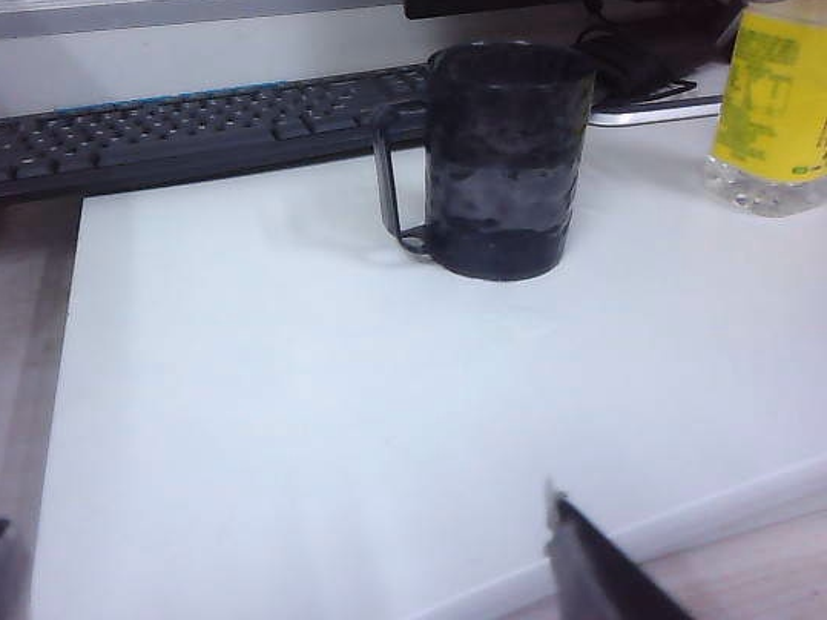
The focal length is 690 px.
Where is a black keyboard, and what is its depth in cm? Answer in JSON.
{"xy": [200, 131], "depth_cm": 47.6}
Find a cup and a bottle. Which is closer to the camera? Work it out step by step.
Cup: pixel (508, 160), depth ≈ 31.2 cm
Bottle: pixel (774, 85), depth ≈ 36.3 cm
Comparison: 31.2 < 36.3
Closer to the camera: cup
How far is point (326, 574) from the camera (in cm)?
20.8
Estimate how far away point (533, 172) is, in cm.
31.4
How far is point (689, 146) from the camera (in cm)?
48.2
